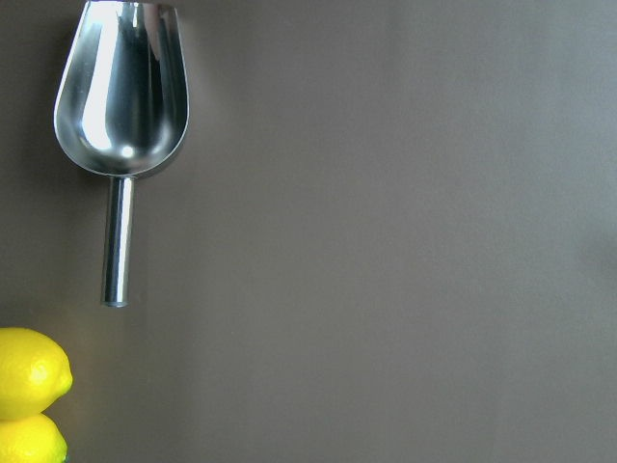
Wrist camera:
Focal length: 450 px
Please compare pixel 308,246 and pixel 128,211 and say which is nearer to the camera. Tell me briefly. Answer: Pixel 128,211.
Based on this photo, what's the distance between pixel 133,195 and pixel 395,68? Report lengths in metres. A rough figure will do. Tell me briefly. Answer: Approximately 0.23 m.
I want to know how far pixel 477,72 is from the camera. Report lengths in metres. A rough figure will do. Tell me briefly. Answer: Approximately 0.37 m.
What's the z-distance of pixel 395,68 from the camera? Report lengths in metres. A rough figure will do. Tell me briefly. Answer: 0.37 m.
what is distance between pixel 128,211 and pixel 308,246
Report lengths in metres. A rough figure will do. Tell me briefly. Answer: Around 0.14 m.
